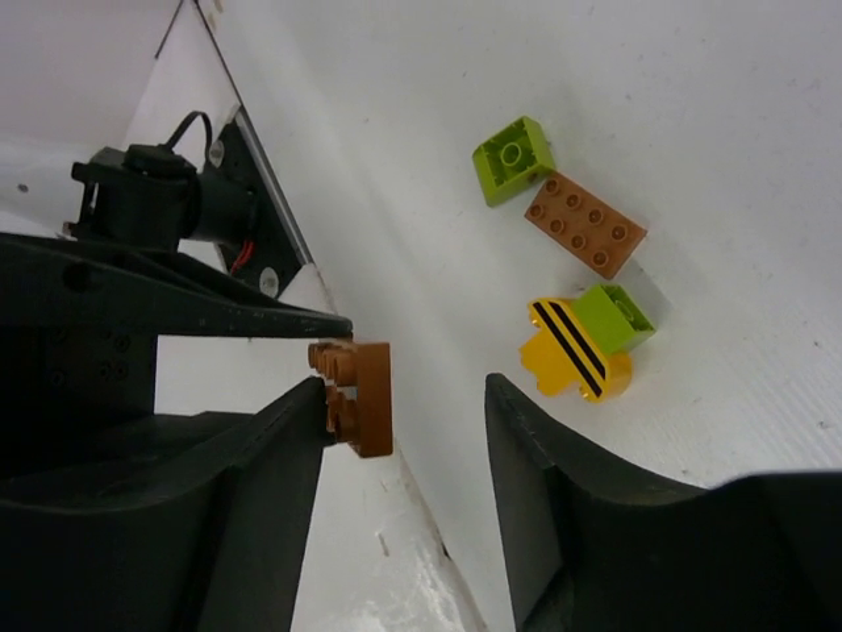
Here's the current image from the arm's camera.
> Tell me the actual length of the orange-brown lego plate at 595,231.
Options: 2.4 cm | 3.9 cm | 6.3 cm | 10.2 cm
6.3 cm
> how wide would u say the orange-brown lego plate at 595,231 is
Options: 1.4 cm | 0.7 cm | 3.1 cm
3.1 cm
> The green brick at 513,158: how wide?
Options: 2.0 cm | 21.1 cm | 9.6 cm | 4.4 cm
4.4 cm
> Compute the depth of the orange-brown lego plate at 595,231 in camera coordinates.
Options: 14.8 cm | 27.8 cm
27.8 cm
